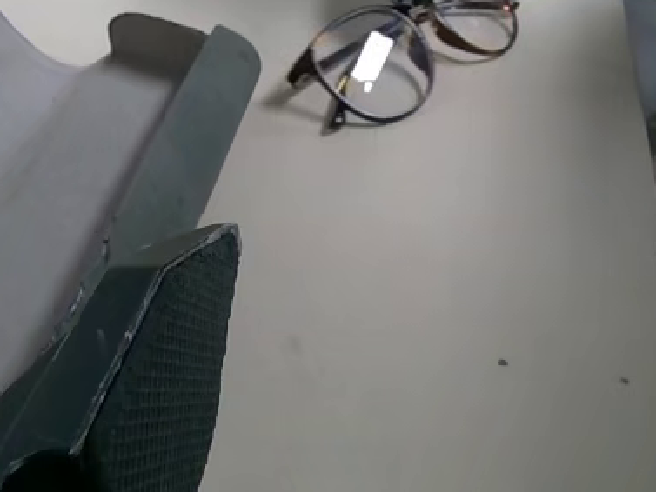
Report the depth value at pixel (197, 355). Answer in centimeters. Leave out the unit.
8.6
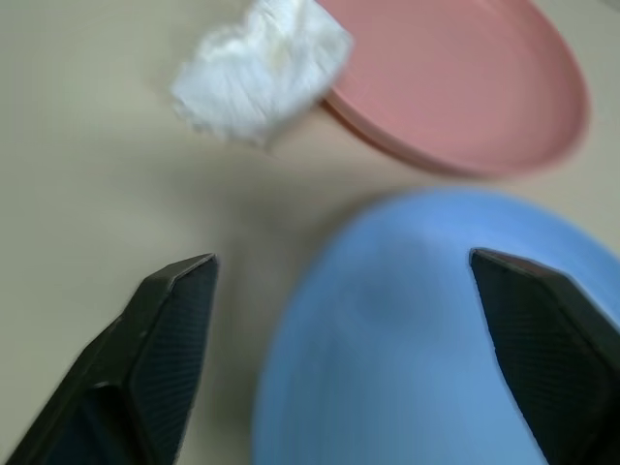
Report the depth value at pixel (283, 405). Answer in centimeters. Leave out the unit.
11.9
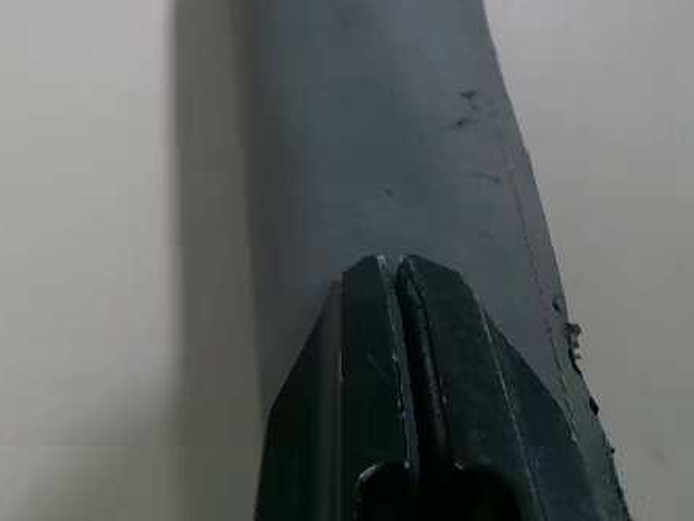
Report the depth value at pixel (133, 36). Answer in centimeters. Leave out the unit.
13.9
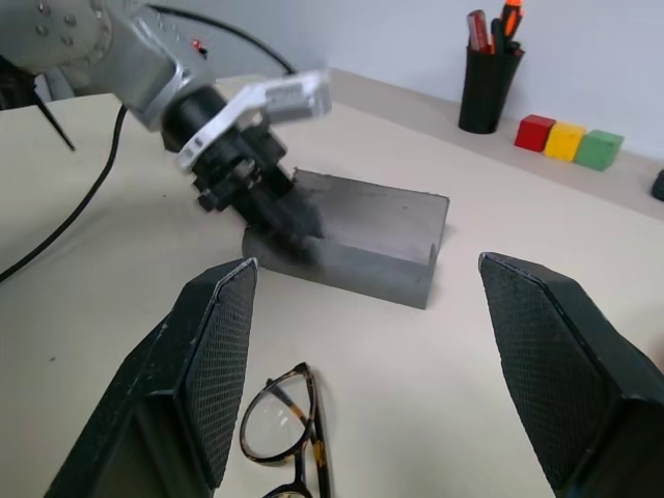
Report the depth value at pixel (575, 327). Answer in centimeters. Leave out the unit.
6.5
